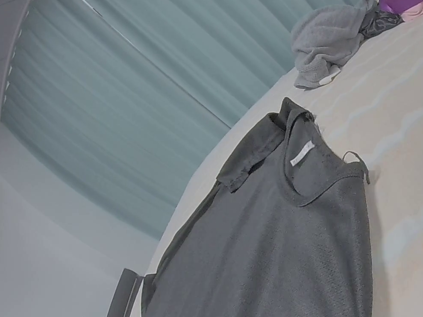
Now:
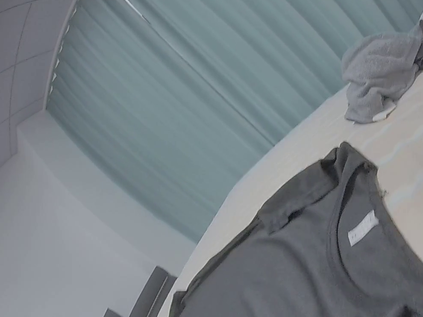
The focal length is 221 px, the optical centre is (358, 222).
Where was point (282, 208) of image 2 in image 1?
[240, 166]
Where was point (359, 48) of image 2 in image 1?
[307, 21]
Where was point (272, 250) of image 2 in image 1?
[234, 205]
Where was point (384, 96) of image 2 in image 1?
[329, 62]
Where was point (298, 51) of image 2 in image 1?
[251, 31]
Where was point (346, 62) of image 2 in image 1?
[295, 34]
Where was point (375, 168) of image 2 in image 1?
[314, 116]
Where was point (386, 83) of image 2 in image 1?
[331, 51]
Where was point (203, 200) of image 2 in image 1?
[164, 192]
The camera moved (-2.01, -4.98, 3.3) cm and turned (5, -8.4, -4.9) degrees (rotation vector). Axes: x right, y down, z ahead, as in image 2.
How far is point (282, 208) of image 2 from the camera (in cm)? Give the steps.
Same point in image 1: (240, 166)
Lens distortion: too large to triangulate
Depth by eye ≈ 32.0 cm
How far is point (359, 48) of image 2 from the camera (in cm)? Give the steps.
Same point in image 1: (307, 21)
Lens distortion: too large to triangulate
Depth by eye ≈ 38.2 cm
